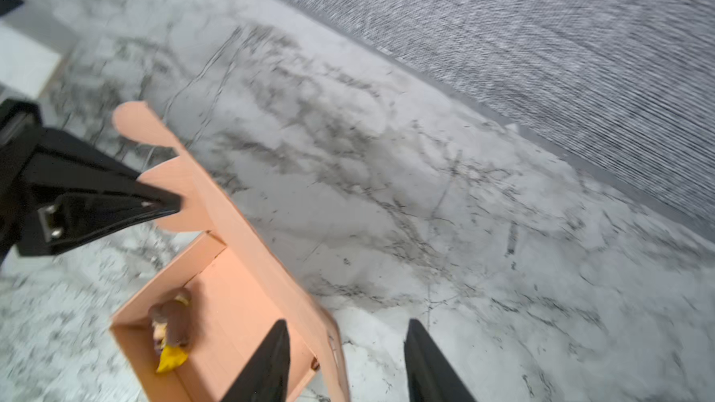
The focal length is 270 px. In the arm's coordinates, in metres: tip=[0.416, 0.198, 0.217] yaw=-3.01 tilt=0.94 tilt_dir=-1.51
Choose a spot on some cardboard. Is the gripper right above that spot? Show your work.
Cardboard: at (245, 292)
Going straight down, the gripper lands at: (330, 334)
Error right in the image ≈ -0.089 m
Error up in the image ≈ 0.035 m
Image right, in the arm's axes = (cos(yaw), sin(yaw)) = (cos(-3.01), sin(-3.01)) = (-0.991, -0.131)
Image up, in the arm's axes = (-sin(yaw), cos(yaw)) = (0.131, -0.991)
Move = error right × image right + error up × image up = -0.089 × (-0.991, -0.131) + 0.035 × (0.131, -0.991) = (0.093, -0.023) m
Goal = tip + move = (0.416, 0.198) + (0.093, -0.023) = (0.509, 0.175) m
Distance to move = √(0.093² + (-0.023)²) = 0.096 m
Lined up (within 0.02 m)? 0.096 ≥ 0.02, so no
